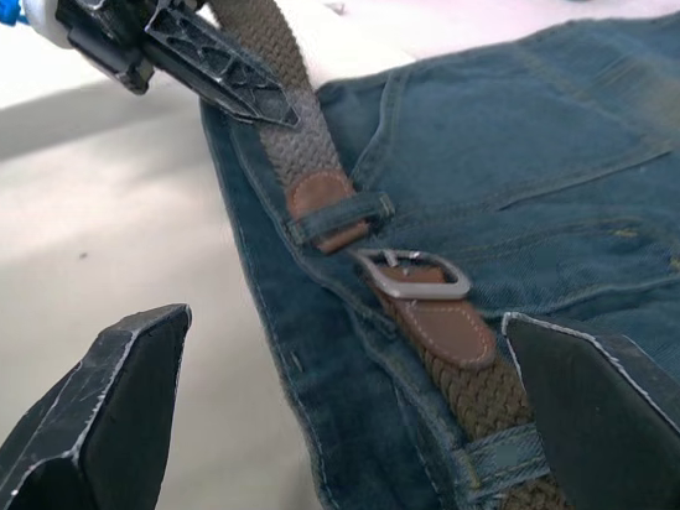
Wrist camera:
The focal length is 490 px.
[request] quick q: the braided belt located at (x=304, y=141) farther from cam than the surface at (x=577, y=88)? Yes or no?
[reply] No.
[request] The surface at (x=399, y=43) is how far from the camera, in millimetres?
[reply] Approx. 395 millimetres.
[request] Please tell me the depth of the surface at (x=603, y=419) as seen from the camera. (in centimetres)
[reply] Approx. 7.4 centimetres.
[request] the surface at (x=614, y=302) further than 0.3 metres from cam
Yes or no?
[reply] No.
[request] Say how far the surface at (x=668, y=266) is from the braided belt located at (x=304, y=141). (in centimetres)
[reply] Approx. 17.5 centimetres.
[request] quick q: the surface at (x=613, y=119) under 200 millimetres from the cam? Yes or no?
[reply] No.
